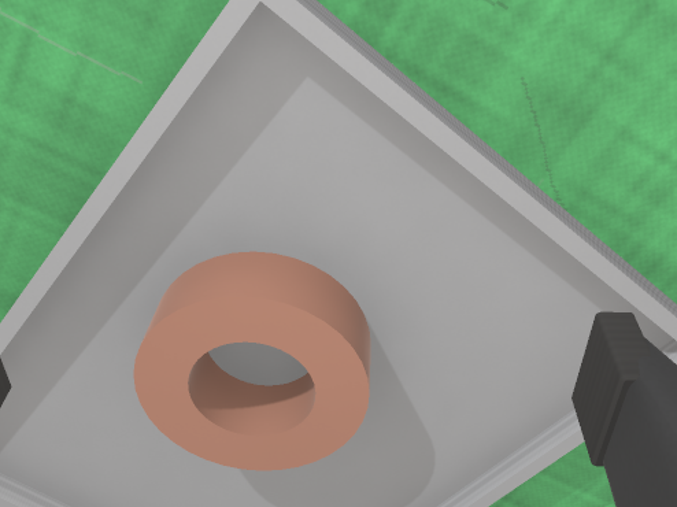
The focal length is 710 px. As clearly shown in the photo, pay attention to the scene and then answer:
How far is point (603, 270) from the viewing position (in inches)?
6.59

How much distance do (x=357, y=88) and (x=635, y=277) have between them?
83 mm

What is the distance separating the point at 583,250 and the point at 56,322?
0.138 m

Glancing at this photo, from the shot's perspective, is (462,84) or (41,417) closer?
(462,84)

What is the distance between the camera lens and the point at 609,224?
0.567 feet

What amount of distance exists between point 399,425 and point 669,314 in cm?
8.2

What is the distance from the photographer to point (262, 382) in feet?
0.668

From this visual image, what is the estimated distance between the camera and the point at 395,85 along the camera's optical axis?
146 mm

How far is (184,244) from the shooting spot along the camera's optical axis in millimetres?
180

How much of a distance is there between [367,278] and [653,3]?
0.295ft

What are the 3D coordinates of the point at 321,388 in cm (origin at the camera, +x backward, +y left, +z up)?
(-17.8, 0.4, -3.4)

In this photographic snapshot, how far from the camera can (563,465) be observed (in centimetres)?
22.0

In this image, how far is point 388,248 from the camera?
0.177 meters

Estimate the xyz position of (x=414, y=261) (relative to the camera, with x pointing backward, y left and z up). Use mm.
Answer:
(-178, -19, -2)

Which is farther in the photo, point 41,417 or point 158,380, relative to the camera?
point 41,417

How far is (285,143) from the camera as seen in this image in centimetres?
16.3

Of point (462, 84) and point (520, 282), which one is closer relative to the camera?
point (462, 84)
